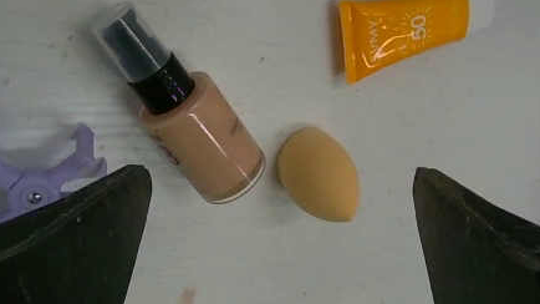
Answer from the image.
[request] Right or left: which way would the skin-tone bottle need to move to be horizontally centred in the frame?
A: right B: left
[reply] A: right
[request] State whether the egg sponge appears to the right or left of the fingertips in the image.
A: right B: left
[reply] A: right
